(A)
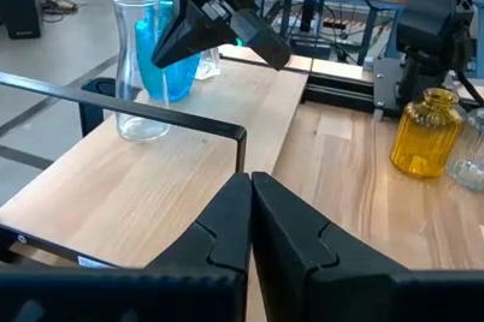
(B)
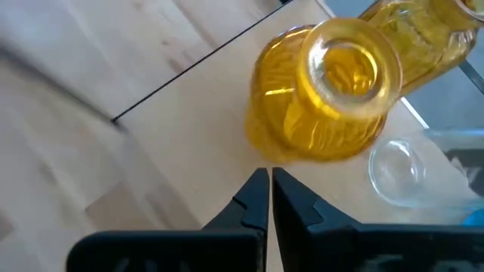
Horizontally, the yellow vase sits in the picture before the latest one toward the right.
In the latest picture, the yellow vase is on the right.
